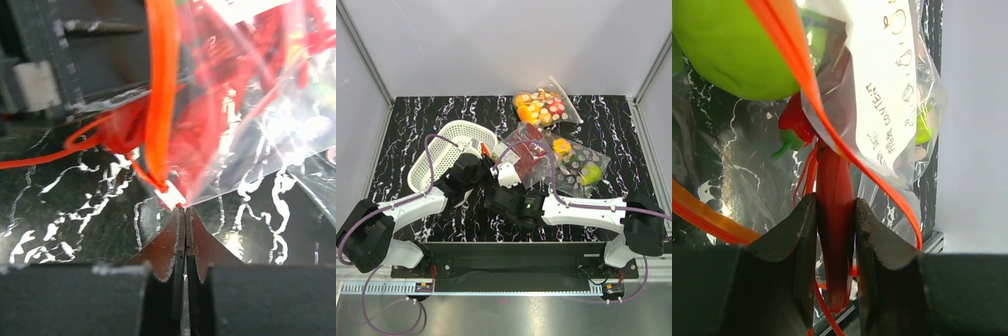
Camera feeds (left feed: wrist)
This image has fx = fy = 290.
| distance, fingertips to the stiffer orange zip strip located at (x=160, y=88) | 6.8 centimeters |
